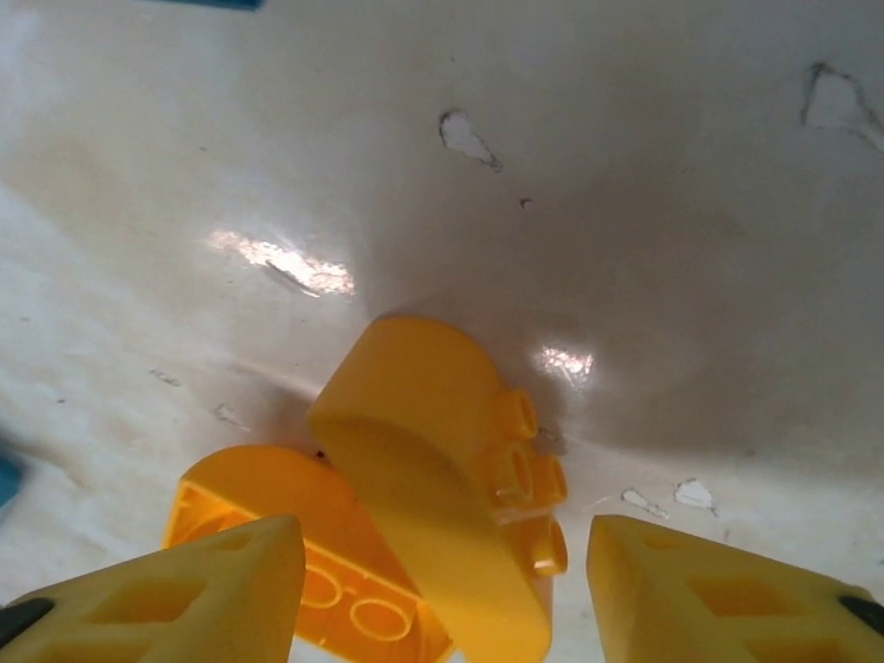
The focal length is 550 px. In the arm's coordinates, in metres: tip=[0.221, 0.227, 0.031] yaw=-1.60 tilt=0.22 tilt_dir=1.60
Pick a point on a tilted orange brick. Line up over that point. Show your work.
Tilted orange brick: pixel (430, 471)
Spot straight below the gripper: (445, 542)
Gap right in the picture: about 0.000 m
Gap up in the picture: about 0.022 m
Picture right, in the arm's axes = (cos(yaw), sin(yaw)) = (cos(-1.60), sin(-1.60)) = (-0.029, -1.000)
Picture up, in the arm's axes = (-sin(yaw), cos(yaw)) = (1.000, -0.029)
Move = gap right * picture right + gap up * picture up = 0.000 * (-0.029, -1.000) + 0.022 * (1.000, -0.029) = (0.022, -0.001) m
Target = tip + move = (0.221, 0.227) + (0.022, -0.001) = (0.243, 0.226) m
Distance to move = sqrt(0.022^2 + (-0.001)^2) = 0.022 m
Lined up before the move (within 0.02 m)? 0.022 >= 0.02, so no
